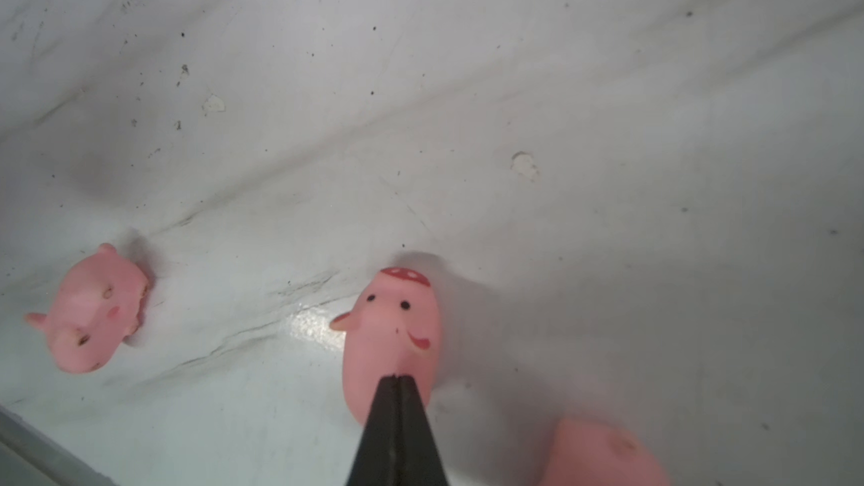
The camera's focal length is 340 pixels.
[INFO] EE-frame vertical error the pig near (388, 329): up by 0.010 metres
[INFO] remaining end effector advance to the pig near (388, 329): 0.013 metres
